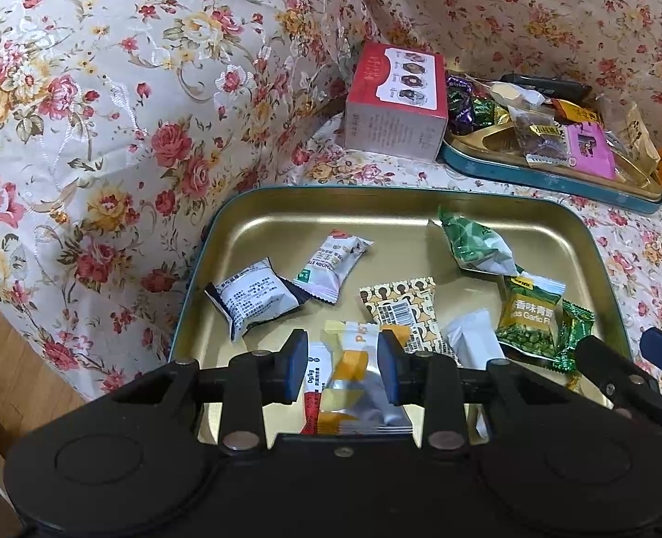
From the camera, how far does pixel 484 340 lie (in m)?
0.201

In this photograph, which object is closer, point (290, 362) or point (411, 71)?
point (290, 362)

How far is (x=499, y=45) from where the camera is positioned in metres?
0.355

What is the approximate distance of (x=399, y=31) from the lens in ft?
1.168

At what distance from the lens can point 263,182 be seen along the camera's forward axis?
30.3 cm

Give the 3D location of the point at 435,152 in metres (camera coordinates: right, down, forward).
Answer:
(0.104, -0.116, 0.324)

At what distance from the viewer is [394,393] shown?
9.6cm

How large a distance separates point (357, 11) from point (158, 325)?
37.8 centimetres

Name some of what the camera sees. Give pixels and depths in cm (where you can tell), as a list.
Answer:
- gold tray [258, 205]: 28.1 cm
- orange packet [351, 373]

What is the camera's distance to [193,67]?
0.175m

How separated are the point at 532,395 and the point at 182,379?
0.088 metres

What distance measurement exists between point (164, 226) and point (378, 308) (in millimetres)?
146

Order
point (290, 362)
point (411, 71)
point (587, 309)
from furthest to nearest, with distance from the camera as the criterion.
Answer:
point (411, 71) > point (587, 309) > point (290, 362)

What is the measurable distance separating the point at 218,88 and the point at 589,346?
0.252 meters

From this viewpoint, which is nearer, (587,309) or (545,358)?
(545,358)

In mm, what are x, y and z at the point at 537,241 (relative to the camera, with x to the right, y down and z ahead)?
(181, -23, 266)

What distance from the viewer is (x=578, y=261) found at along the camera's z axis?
245mm

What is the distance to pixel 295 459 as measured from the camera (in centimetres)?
5.7
